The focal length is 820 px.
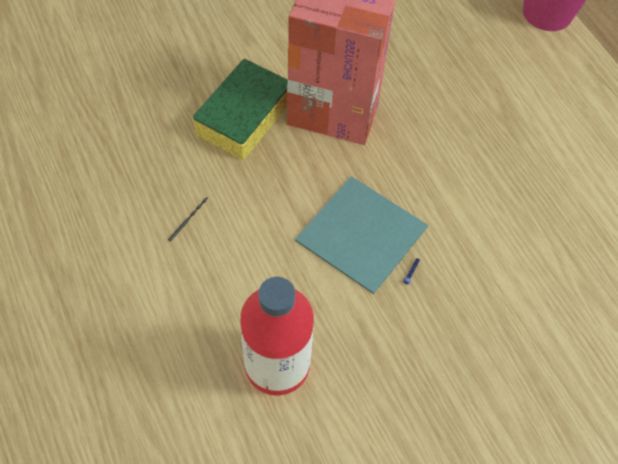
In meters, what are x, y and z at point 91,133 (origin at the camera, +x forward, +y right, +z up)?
(0.934, -0.247, 0.111)

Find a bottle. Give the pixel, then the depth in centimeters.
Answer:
(276,336), 68.3 centimeters

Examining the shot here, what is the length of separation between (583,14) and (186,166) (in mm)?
1649

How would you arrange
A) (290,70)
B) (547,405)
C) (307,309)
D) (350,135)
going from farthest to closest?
(350,135) → (290,70) → (547,405) → (307,309)

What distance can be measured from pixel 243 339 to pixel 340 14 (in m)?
0.330

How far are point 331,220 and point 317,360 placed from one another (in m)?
0.158

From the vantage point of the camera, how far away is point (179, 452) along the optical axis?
2.475 ft

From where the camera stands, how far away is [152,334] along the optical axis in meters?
0.812

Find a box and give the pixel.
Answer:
(337,65)

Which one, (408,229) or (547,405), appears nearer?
(547,405)

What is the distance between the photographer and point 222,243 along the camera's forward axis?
867 mm

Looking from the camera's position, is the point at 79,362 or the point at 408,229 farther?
the point at 408,229

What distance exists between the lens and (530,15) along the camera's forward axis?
1031 millimetres

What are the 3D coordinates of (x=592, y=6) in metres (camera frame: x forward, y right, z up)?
(2.232, 0.770, 0.613)

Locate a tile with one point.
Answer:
(361, 234)

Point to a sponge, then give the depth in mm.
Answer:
(241, 108), 914 mm

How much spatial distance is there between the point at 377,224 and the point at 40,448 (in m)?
0.400

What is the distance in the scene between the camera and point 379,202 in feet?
2.933

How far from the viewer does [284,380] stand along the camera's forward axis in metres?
0.751

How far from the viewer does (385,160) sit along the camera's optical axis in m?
0.927

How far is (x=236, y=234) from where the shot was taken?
0.873 meters
